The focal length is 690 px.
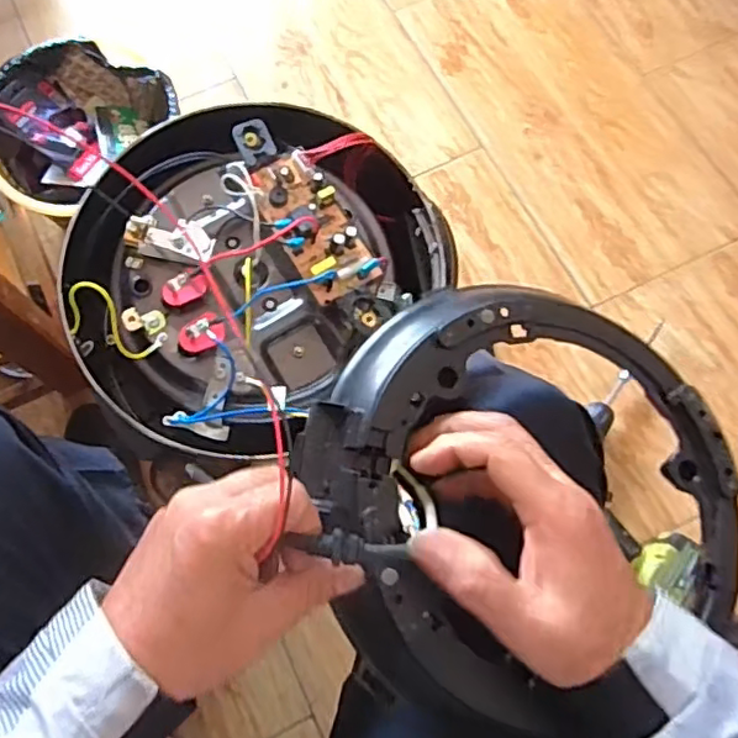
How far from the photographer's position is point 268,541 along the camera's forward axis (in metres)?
0.35

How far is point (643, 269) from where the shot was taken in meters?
1.13

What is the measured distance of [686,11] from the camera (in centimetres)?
124.9

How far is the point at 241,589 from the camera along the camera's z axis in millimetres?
346

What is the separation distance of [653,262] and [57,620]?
3.329 ft

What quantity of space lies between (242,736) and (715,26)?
132.1 centimetres

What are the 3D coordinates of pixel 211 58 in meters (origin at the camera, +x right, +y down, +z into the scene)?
(-0.278, -0.548, 1.130)

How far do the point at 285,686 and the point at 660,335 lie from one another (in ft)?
2.33

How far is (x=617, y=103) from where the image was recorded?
1188mm

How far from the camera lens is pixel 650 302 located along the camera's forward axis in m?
1.12

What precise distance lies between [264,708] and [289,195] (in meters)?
0.69

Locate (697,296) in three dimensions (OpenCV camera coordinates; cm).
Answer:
(47.2, -12.0, 113.5)

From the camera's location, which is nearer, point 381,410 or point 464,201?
point 381,410

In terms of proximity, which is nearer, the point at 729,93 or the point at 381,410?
the point at 381,410

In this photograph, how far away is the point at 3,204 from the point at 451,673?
855mm

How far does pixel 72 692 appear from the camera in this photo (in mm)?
317

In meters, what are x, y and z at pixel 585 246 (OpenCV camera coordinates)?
(0.318, -0.198, 1.125)

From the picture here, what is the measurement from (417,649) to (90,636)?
0.17 metres

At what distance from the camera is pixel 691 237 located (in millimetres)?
1146

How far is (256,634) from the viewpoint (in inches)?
14.02
